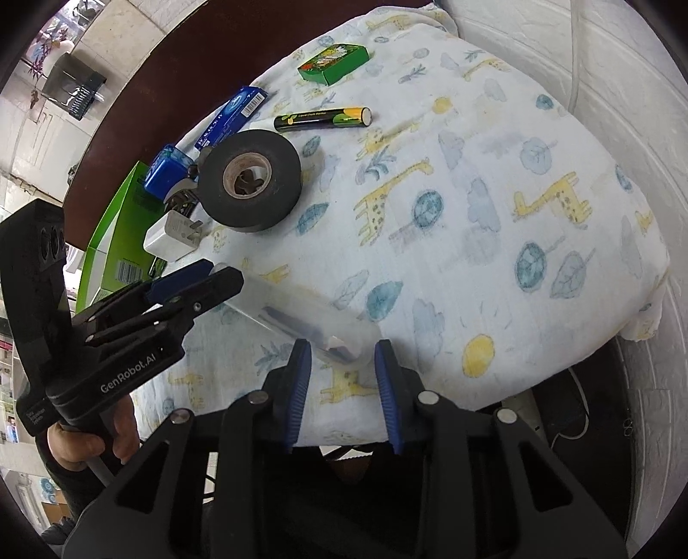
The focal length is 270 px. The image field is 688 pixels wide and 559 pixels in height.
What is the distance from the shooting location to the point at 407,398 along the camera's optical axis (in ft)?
0.255

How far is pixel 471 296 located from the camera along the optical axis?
115mm

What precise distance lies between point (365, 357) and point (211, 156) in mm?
172

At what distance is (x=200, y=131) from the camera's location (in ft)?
0.989

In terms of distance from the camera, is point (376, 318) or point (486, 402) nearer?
point (486, 402)

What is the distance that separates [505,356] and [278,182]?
16.7 cm

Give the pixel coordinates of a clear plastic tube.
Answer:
(301, 314)

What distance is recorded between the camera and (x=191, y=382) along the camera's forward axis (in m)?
0.178

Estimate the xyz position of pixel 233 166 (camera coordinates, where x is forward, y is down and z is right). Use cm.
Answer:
(16.3, -8.2, -8.0)

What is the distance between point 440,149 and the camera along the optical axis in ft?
0.468

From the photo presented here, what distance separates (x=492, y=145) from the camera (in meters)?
0.128

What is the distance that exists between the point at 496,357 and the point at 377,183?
11.9cm

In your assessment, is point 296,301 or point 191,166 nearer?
point 296,301

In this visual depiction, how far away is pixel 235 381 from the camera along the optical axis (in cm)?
16.0

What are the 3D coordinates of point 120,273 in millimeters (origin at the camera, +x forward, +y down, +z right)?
(211, -9, -248)

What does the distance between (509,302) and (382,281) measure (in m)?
0.066

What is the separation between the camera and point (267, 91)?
277mm

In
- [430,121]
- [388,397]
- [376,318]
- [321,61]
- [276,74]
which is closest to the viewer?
[388,397]
